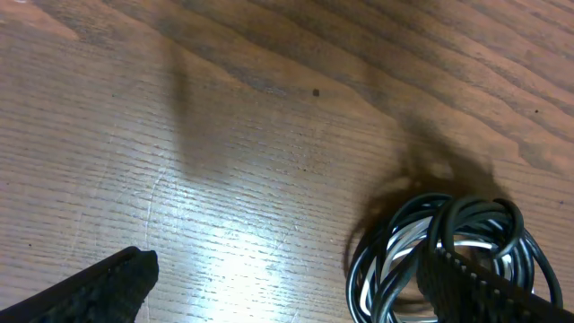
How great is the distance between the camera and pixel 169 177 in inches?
5.93

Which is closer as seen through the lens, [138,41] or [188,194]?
[138,41]

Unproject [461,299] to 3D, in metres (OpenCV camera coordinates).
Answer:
(0.048, 0.038, 0.080)

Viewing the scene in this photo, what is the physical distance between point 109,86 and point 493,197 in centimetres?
22.4

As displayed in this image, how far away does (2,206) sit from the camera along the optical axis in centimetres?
14.3

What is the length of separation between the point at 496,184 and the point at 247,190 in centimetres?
15.1

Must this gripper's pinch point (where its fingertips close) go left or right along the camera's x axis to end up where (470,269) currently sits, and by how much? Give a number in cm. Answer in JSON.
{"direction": "right", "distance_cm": 5.0}

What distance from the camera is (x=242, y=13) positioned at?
136 mm

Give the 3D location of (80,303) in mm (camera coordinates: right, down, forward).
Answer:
(-49, 33, 67)

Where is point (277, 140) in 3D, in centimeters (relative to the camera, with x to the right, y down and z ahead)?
(-0.6, -1.1, 15.3)

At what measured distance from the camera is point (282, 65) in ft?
0.473

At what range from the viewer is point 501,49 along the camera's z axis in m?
0.157

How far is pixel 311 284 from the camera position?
179mm

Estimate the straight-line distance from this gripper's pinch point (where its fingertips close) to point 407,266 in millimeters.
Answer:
69

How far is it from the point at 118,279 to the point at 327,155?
110mm

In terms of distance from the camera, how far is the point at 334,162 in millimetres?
161

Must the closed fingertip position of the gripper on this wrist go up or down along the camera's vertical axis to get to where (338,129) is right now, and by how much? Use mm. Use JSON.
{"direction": "up", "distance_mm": 51}

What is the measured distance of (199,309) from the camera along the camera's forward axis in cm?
17.3

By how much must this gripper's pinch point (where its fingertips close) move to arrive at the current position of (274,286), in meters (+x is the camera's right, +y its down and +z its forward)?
(-0.008, 0.041, 0.080)

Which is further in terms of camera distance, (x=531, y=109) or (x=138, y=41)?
(x=531, y=109)

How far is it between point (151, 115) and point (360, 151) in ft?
0.359

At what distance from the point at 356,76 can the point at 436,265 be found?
9.7cm

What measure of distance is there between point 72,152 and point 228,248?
3.66 inches

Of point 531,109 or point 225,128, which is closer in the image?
point 225,128

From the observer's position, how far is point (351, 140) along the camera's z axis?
158mm
